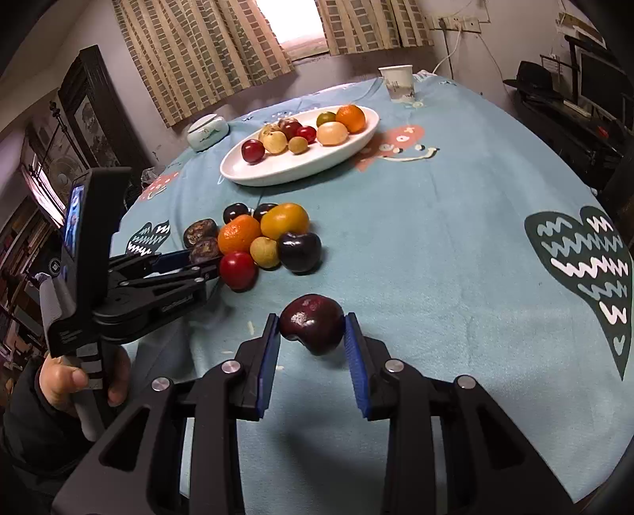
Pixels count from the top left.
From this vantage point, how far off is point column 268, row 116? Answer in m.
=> 0.606 m
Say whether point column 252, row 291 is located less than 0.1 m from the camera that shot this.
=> no
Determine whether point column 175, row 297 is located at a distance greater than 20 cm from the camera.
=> no
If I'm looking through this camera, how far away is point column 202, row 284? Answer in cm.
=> 15.3 cm
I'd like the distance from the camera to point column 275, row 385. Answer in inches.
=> 5.4 in
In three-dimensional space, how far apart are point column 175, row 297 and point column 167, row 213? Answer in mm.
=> 343 mm
